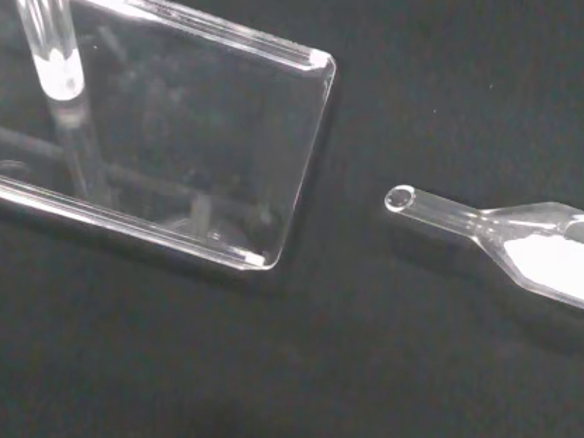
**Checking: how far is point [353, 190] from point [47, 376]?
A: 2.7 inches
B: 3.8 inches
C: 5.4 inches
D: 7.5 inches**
C

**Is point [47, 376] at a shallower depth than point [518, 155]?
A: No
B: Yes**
B

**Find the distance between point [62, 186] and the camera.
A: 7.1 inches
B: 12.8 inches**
B

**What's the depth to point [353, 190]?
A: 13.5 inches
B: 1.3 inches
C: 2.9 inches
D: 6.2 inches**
A

